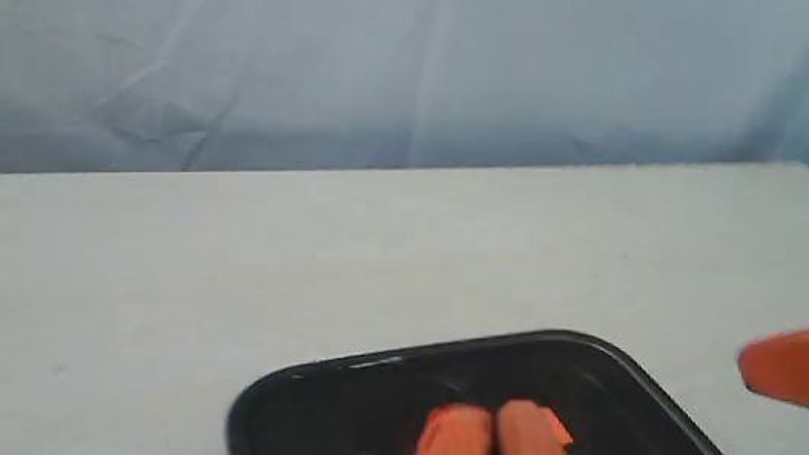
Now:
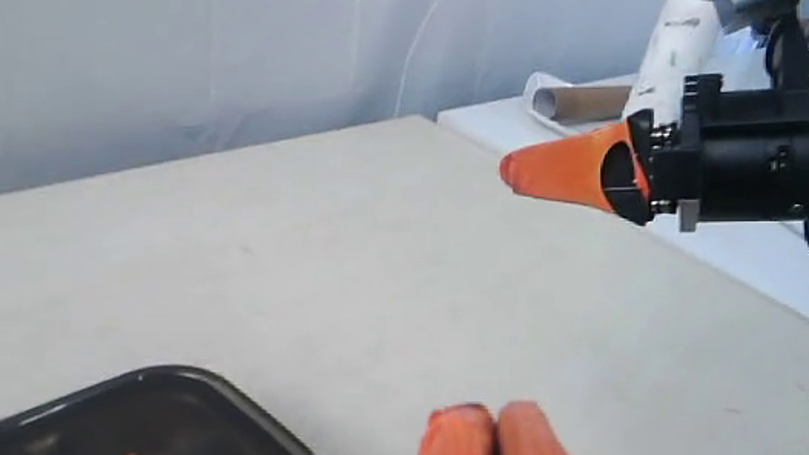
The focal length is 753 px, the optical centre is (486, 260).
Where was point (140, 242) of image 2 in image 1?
[533, 230]
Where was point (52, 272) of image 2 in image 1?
[461, 241]
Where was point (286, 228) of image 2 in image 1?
[665, 246]
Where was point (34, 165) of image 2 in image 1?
[451, 150]
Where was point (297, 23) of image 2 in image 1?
[705, 51]
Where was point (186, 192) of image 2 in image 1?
[574, 196]
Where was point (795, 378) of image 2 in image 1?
out of view
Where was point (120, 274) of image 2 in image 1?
[515, 255]
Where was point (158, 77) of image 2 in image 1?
[569, 86]
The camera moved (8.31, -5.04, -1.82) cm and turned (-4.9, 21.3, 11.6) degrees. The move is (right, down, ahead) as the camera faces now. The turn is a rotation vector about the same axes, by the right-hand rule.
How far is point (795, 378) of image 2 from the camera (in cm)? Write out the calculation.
Same point in image 1: out of view, so can't triangulate
Depth ≈ 73.1 cm
